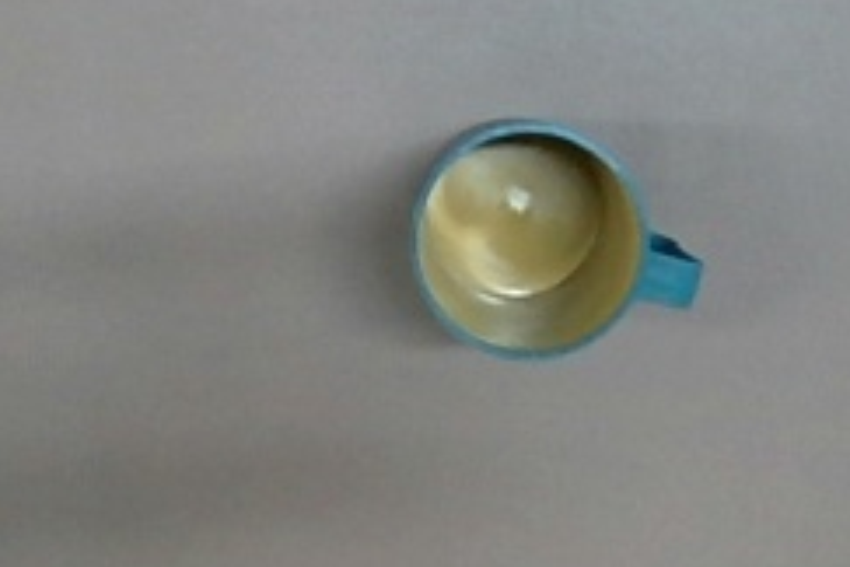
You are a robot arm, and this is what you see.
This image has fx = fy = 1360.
- Can the hand, opened 4 cm, get around the cup?
= no
